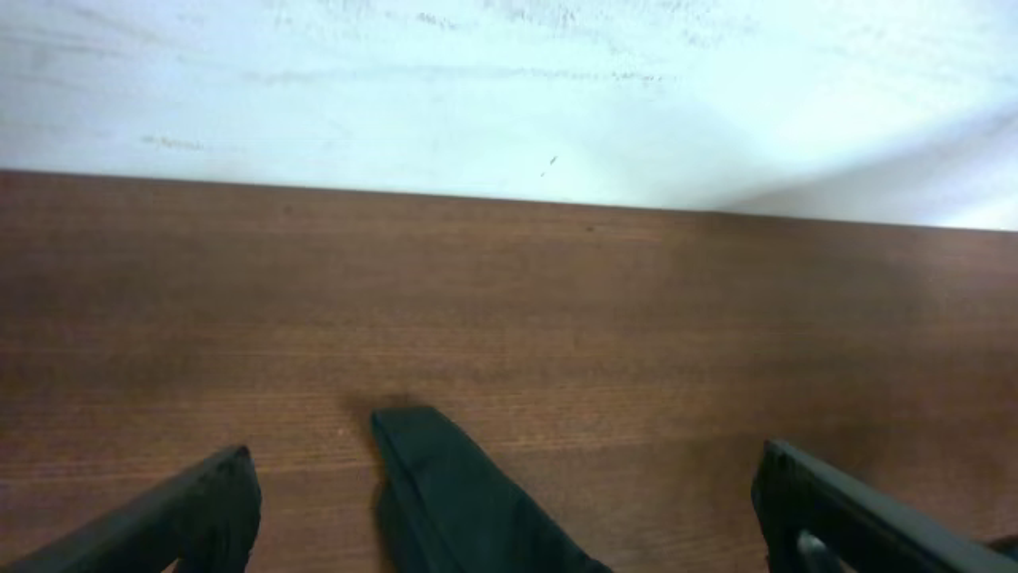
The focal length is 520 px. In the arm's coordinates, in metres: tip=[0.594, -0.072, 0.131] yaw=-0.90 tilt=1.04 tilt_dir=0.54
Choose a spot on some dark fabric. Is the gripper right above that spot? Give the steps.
Dark fabric: pixel (465, 524)
Where the gripper would land: (429, 546)
Gap right in the picture ~ 0.014 m
Gap up in the picture ~ 0.009 m
Picture right, in the arm's axes = (cos(yaw), sin(yaw)) = (cos(-0.90), sin(-0.90)) = (0.622, -0.783)
Picture up, in the arm's axes = (-sin(yaw), cos(yaw)) = (0.783, 0.622)
Move = gap right * picture right + gap up * picture up = 0.014 * (0.622, -0.783) + 0.009 * (0.783, 0.622) = (0.016, -0.005) m
Goal = tip + move = (0.594, -0.072) + (0.016, -0.005) = (0.610, -0.077) m
Length of the move = sqrt(0.016**2 + (-0.005)**2) = 0.017 m
Lined up (within 0.02 m)? 0.017 < 0.02, so yes
